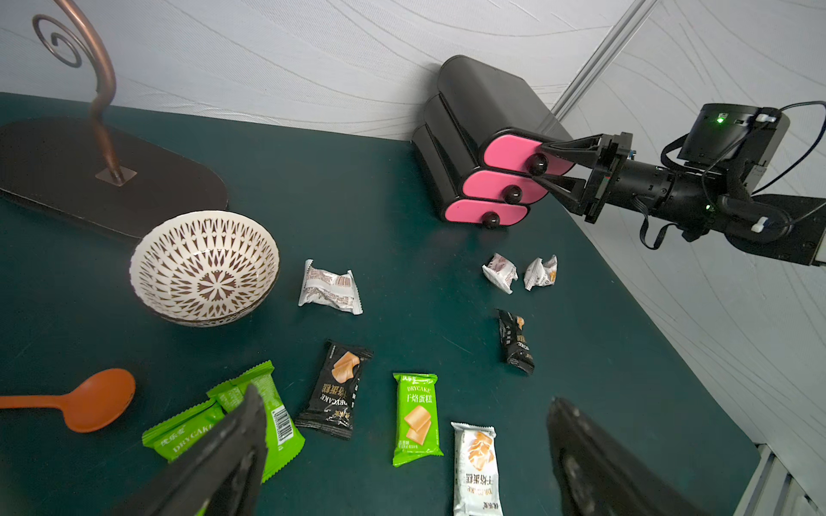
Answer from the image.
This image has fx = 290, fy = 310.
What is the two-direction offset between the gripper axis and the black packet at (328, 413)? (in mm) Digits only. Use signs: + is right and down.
(-74, 158)

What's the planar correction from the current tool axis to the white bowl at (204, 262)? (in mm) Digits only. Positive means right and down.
(-209, 57)

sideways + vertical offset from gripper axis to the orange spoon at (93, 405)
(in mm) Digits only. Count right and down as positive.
(-234, 106)

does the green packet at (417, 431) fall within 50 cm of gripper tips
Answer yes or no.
yes

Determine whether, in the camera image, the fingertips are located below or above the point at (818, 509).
above

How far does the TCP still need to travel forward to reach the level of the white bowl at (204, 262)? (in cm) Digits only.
19.7

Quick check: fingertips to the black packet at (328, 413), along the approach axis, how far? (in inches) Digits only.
4.4

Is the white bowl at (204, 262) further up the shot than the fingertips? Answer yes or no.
yes

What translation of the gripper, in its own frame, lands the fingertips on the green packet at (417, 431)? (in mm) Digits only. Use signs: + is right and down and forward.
(9, 193, 118)

